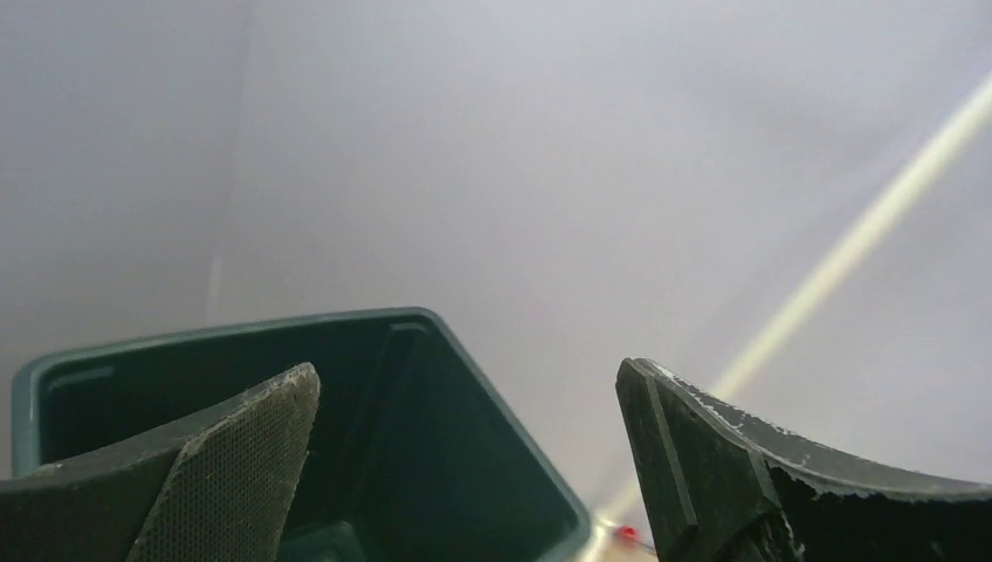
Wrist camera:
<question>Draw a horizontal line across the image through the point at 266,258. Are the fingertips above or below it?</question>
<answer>below</answer>
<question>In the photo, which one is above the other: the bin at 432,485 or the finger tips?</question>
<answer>the finger tips</answer>
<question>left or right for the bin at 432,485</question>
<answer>left</answer>
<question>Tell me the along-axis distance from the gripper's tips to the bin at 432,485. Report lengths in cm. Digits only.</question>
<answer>10.2</answer>
